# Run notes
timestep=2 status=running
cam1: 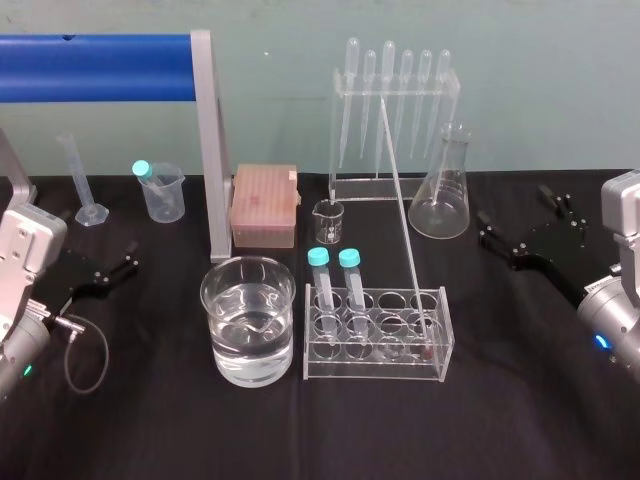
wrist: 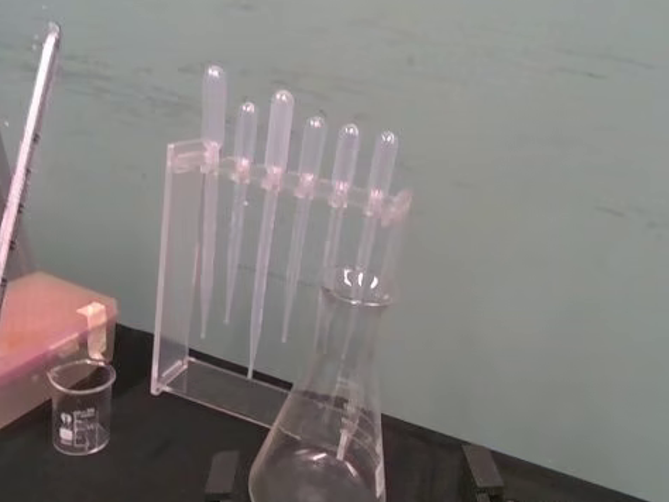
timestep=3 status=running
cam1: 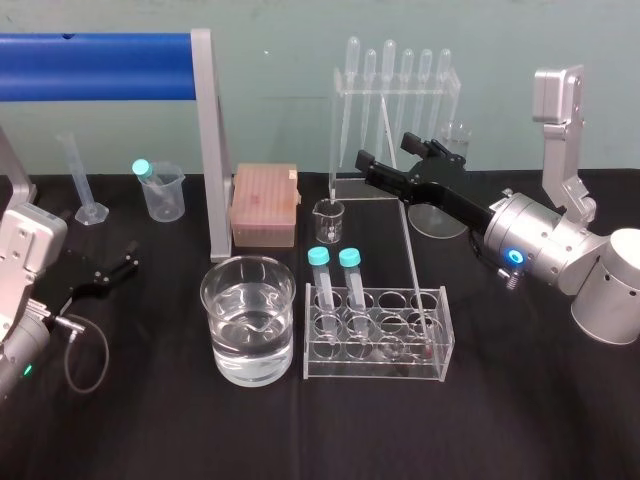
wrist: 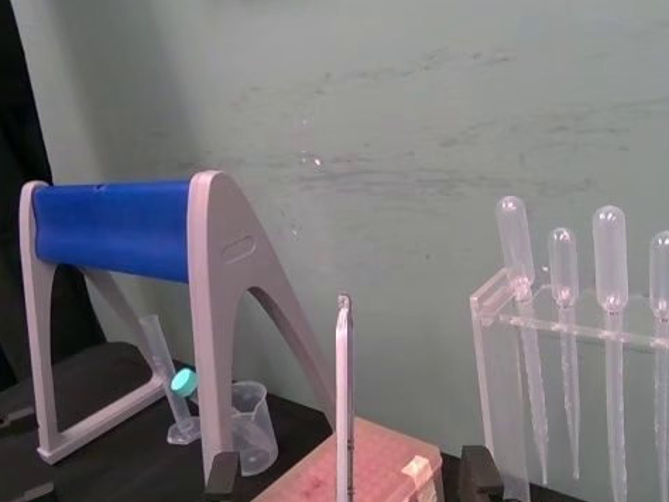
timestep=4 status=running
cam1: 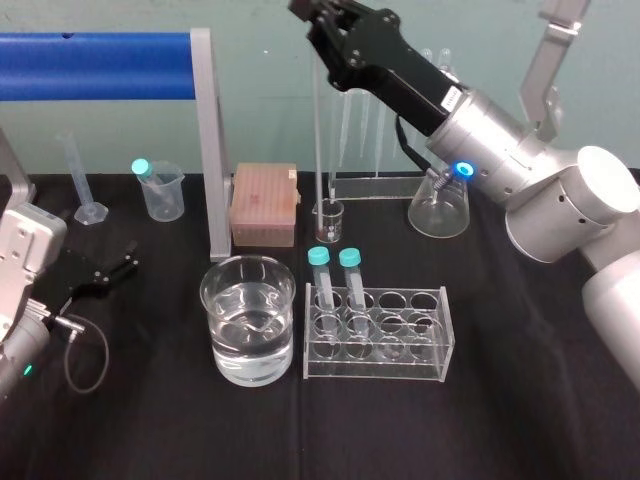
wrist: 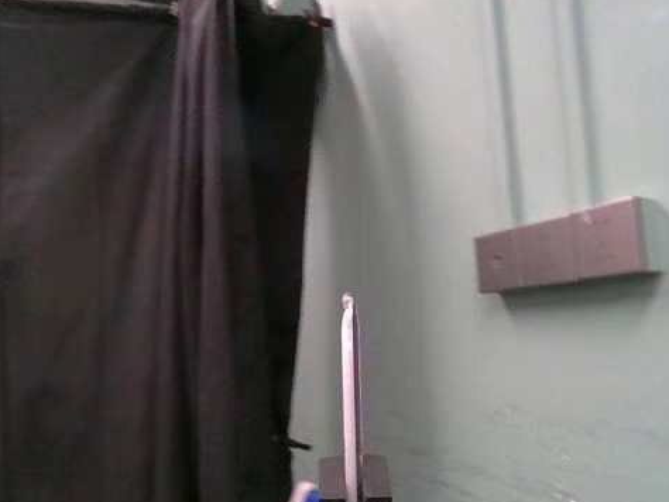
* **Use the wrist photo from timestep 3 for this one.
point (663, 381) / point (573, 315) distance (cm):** 5
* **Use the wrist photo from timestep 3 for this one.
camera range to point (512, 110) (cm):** 60
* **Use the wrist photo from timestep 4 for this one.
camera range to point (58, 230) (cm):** 114
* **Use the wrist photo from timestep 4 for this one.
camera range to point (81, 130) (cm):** 119
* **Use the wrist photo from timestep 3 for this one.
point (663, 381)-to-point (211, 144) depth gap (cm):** 68
